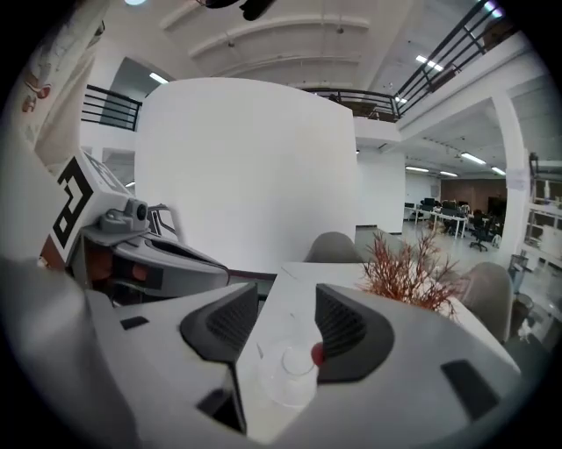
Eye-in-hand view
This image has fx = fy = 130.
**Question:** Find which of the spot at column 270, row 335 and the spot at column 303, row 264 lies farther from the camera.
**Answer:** the spot at column 303, row 264

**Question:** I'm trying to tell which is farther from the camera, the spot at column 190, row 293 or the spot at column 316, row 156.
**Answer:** the spot at column 316, row 156

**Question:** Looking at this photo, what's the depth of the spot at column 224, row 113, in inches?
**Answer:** 46.6 inches

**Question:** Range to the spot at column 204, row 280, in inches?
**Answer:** 4.0 inches

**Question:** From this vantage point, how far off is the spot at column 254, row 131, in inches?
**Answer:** 47.7 inches

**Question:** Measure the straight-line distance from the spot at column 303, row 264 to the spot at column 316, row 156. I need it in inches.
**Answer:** 41.8 inches

